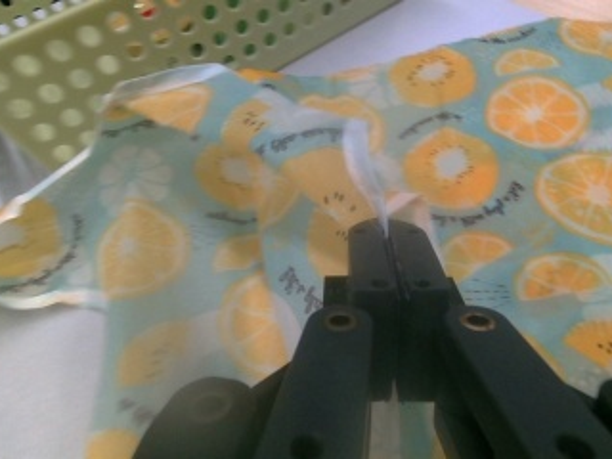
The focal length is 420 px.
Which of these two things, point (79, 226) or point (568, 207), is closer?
point (568, 207)

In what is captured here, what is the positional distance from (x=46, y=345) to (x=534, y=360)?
19.6 cm

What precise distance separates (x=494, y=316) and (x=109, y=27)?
21.8cm

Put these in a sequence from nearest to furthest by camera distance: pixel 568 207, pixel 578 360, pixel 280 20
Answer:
pixel 578 360
pixel 568 207
pixel 280 20

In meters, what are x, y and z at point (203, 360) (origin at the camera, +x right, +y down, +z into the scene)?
(-0.034, 0.045, 0.146)

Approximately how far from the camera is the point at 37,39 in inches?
7.65

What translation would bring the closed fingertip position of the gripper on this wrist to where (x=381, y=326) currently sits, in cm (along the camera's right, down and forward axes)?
(-0.5, 1.2, -3.2)

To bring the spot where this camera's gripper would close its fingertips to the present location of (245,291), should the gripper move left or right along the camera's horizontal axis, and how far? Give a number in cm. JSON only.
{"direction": "left", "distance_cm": 4.3}

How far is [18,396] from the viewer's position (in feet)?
0.580

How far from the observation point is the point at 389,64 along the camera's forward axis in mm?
216

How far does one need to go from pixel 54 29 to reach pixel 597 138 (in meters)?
0.247

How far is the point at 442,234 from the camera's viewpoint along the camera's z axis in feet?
0.529

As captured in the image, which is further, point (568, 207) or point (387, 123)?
point (387, 123)

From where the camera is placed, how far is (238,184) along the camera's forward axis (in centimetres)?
17.9

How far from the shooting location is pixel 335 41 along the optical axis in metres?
0.289

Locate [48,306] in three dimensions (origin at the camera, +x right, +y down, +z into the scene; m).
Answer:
(-0.116, 0.035, 0.200)

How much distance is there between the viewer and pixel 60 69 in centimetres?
20.7

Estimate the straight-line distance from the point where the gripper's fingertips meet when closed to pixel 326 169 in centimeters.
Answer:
5.5

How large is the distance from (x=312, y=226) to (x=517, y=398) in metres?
0.112

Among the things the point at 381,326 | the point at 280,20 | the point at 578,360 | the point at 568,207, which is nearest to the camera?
the point at 381,326

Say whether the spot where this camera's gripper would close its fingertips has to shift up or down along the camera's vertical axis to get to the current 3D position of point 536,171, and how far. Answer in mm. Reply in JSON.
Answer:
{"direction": "up", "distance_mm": 31}

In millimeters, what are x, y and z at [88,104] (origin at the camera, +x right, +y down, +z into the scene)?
(-111, -65, 224)

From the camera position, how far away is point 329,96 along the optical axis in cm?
21.6

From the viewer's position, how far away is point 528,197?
0.528ft

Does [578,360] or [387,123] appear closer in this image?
[578,360]

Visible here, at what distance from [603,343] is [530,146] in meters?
0.098

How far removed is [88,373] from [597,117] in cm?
24.6
